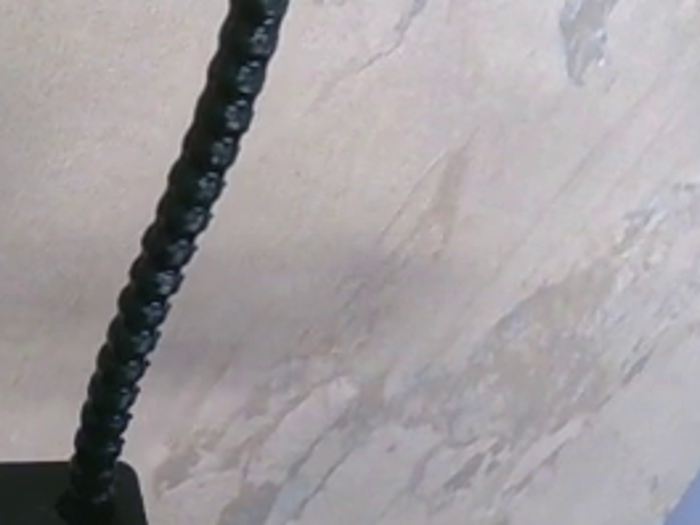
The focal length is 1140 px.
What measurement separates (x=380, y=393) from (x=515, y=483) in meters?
0.144

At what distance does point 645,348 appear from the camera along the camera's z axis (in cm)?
51.9

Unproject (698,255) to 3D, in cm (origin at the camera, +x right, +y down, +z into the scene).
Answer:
(13.7, -0.1, 51.0)

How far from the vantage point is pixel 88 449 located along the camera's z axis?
124mm

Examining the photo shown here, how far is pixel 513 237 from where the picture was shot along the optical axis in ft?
1.239

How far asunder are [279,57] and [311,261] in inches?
2.48

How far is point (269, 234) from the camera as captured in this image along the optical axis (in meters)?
0.282

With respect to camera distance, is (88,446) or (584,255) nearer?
(88,446)

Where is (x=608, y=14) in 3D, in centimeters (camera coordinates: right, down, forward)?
(7.0, -7.0, 35.8)

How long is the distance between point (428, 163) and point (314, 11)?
73 mm

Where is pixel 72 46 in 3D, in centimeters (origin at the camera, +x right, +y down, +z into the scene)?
(-5.1, -4.0, 20.9)

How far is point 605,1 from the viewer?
35.3 cm

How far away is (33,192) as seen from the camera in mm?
217

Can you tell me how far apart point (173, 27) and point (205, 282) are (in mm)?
67

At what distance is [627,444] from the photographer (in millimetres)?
562

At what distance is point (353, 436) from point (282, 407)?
1.80 inches

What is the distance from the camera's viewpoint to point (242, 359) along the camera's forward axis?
29.7 centimetres

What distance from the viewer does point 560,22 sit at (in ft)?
1.114
